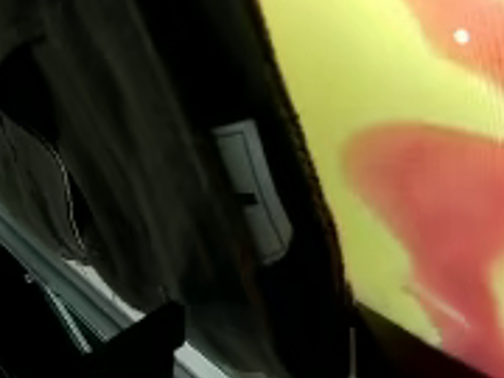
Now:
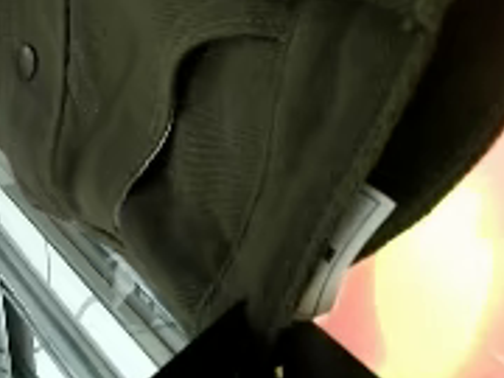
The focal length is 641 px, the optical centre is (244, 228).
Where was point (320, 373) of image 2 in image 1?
on the gripper
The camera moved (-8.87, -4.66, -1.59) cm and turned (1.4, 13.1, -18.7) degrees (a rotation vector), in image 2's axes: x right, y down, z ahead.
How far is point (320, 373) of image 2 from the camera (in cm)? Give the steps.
In image 1: it moves with the camera, so can't triangulate
Estimated depth ~ 12.0 cm
